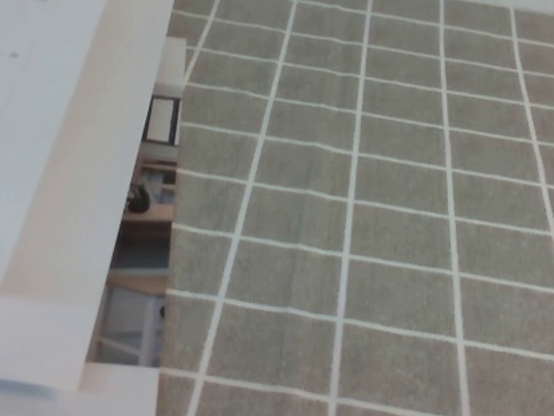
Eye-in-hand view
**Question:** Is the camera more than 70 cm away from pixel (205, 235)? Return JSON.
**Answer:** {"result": false}

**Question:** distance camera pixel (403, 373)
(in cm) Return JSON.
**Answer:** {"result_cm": 30.5}

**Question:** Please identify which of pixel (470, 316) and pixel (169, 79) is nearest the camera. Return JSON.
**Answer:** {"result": "pixel (470, 316)"}

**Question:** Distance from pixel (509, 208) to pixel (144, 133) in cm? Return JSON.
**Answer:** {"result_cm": 17.9}

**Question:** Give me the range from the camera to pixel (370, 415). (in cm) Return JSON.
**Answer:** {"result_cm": 28.9}

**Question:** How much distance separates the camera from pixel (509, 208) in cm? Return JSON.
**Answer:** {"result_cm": 39.2}

